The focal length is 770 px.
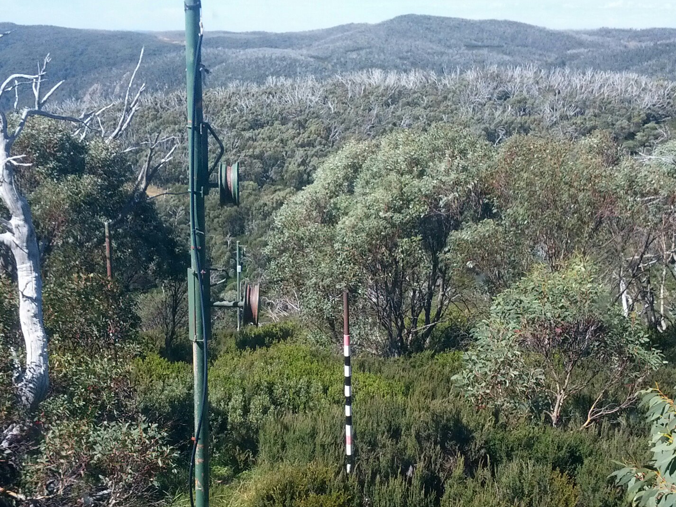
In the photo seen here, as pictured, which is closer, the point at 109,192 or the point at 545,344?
the point at 545,344

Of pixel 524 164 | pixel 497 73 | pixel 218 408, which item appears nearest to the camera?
pixel 218 408

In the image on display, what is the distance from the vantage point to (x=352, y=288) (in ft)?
45.2

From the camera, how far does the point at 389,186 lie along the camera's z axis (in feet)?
44.8

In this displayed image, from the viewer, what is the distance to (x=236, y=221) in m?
29.9

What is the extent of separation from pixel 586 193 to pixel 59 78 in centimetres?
6709

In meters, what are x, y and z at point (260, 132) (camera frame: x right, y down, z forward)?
(-4.19, -6.50, 41.83)

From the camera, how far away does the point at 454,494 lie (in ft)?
23.4

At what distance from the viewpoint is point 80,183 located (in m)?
13.3

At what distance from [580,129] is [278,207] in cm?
1770

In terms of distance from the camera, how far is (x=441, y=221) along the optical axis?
1407 centimetres

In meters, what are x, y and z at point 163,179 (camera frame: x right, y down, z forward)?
(-8.14, -3.43, 36.09)

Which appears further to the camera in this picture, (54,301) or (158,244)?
(158,244)

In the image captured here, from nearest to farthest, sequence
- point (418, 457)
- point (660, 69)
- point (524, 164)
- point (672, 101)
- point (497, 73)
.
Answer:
point (418, 457)
point (524, 164)
point (672, 101)
point (497, 73)
point (660, 69)

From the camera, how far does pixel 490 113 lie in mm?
43398

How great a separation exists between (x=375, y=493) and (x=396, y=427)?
1777 millimetres

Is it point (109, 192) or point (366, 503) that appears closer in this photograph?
point (366, 503)

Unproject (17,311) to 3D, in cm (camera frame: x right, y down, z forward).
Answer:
(-353, 64, 846)

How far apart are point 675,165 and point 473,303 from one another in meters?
5.45

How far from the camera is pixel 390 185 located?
44.8 feet

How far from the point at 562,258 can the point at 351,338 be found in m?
4.13

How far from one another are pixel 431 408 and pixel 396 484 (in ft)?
8.16

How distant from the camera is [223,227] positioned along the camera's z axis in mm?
29399
